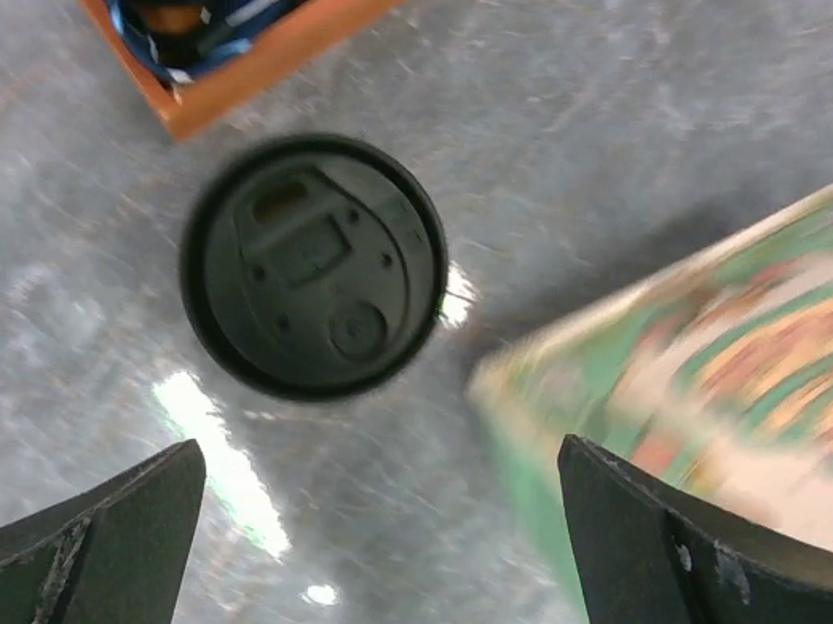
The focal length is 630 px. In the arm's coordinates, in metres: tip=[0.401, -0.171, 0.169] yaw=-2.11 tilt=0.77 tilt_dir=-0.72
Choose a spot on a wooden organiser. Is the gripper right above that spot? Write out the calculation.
Wooden organiser: at (331, 16)
Spot straight below the gripper: (350, 409)
Offset right in the image ≈ 0.000 m
Offset up in the image ≈ 0.144 m
Image right, in the arm's axes = (cos(yaw), sin(yaw)) = (cos(-2.11), sin(-2.11)) = (-0.513, -0.858)
Image up, in the arm's axes = (-sin(yaw), cos(yaw)) = (0.858, -0.513)
Move = offset right × image right + offset up × image up = 0.000 × (-0.513, -0.858) + 0.144 × (0.858, -0.513) = (0.124, -0.074) m
Target = tip + move = (0.401, -0.171) + (0.124, -0.074) = (0.525, -0.245) m
Length of the move = √(0.124² + (-0.074)²) = 0.144 m
Lined up (within 0.02 m)? 0.144 ≥ 0.02, so no
